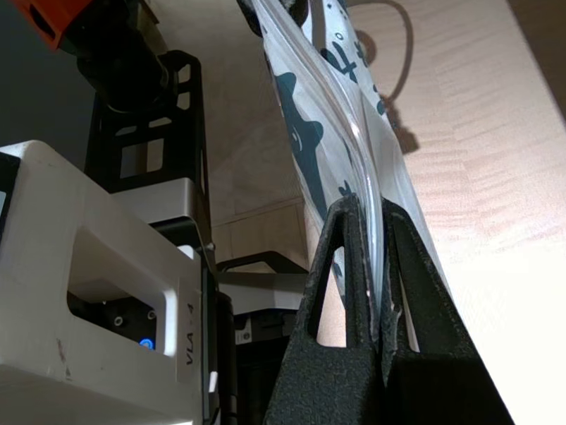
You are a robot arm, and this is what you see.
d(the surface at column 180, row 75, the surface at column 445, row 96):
40.7 centimeters
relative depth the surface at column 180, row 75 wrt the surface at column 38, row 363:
39.3 centimeters
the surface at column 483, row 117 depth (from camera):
34.1 centimeters
